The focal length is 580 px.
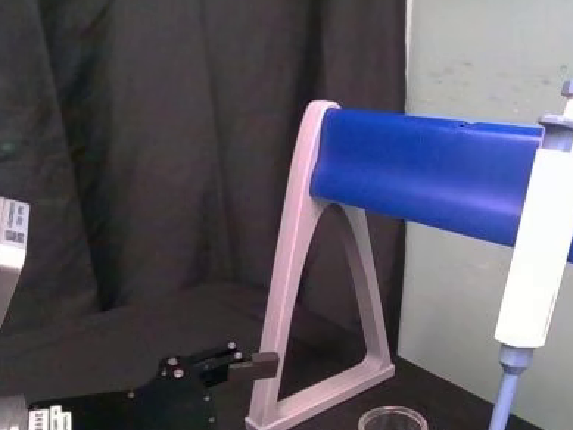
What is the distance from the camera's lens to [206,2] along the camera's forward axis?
74.8 cm

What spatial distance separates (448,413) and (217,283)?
0.421 metres

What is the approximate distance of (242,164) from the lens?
0.829 metres

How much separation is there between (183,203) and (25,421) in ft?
1.683

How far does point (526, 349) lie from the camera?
28.9 centimetres

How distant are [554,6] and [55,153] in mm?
618

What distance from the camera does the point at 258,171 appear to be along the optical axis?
2.761 feet

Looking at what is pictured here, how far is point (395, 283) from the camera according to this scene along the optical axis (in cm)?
101.8

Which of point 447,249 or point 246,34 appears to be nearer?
point 246,34

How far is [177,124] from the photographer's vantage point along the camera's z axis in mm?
772

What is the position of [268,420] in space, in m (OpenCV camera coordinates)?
(-0.015, 0.180, 0.497)

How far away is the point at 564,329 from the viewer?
0.772 metres

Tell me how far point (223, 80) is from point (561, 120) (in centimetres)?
57.1

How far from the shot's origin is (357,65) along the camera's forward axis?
85.9cm

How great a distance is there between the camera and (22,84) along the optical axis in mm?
650

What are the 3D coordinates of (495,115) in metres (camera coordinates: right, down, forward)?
(0.292, -0.139, 0.796)

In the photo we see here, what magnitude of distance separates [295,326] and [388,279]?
350 mm

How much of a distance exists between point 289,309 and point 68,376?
28.8 centimetres

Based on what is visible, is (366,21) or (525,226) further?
(366,21)

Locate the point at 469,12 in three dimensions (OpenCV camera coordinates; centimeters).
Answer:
(25.2, -27.9, 80.1)

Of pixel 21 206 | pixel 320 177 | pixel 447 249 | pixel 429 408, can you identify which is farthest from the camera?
pixel 447 249

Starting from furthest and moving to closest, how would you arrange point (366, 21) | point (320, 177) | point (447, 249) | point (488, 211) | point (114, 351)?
point (447, 249) → point (366, 21) → point (114, 351) → point (320, 177) → point (488, 211)

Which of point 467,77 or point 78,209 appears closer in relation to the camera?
point 78,209
